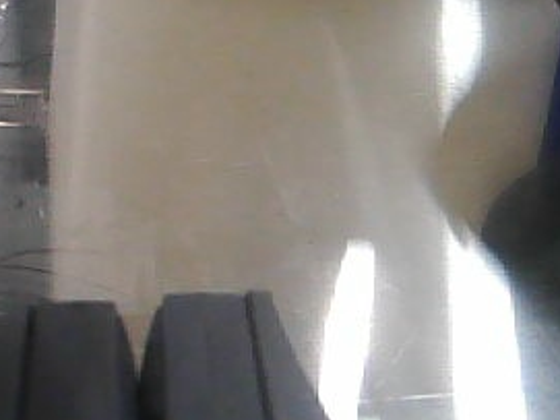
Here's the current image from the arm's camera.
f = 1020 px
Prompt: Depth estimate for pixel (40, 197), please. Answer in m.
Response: ~0.258 m.

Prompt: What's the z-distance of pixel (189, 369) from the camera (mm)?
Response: ~93 mm.

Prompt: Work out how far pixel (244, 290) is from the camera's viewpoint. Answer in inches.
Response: ~9.5 in.

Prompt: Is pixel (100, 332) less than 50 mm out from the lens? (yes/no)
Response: No.

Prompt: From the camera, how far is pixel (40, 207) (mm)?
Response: ~255 mm.

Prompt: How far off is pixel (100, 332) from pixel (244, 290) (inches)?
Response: ~5.6 in.

